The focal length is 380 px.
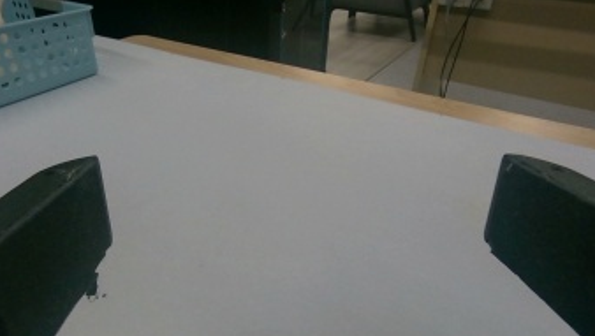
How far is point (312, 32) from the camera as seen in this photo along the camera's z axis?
2.016m

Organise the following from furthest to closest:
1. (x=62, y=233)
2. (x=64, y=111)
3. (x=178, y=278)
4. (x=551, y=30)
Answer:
(x=551, y=30) → (x=64, y=111) → (x=178, y=278) → (x=62, y=233)

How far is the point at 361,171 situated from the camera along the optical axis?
332mm

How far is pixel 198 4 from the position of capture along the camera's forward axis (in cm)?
136.4

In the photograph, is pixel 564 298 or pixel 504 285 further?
pixel 504 285

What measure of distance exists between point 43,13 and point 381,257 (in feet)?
1.918

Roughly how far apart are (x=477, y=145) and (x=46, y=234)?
1.256ft

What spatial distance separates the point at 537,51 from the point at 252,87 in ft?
4.163

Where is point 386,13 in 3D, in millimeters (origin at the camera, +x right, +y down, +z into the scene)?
(719, -1264, 3200)

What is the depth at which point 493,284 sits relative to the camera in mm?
234

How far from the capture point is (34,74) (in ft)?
1.395

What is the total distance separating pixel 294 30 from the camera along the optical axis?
1853 mm

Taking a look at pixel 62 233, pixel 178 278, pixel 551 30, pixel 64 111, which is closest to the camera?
pixel 62 233

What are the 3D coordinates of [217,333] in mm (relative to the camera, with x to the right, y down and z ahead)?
(-42, 87, 196)

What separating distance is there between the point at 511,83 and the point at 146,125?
1426mm

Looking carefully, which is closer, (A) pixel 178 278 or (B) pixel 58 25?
(A) pixel 178 278

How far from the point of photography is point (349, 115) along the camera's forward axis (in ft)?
1.396

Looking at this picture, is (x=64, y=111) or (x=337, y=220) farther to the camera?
(x=64, y=111)

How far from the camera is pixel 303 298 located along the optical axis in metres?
0.218

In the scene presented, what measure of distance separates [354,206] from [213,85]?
0.279 meters

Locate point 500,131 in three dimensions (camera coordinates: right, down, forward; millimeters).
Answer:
(206, -37, 404)

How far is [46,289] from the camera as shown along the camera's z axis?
0.209 feet

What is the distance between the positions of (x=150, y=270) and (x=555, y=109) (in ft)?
5.153
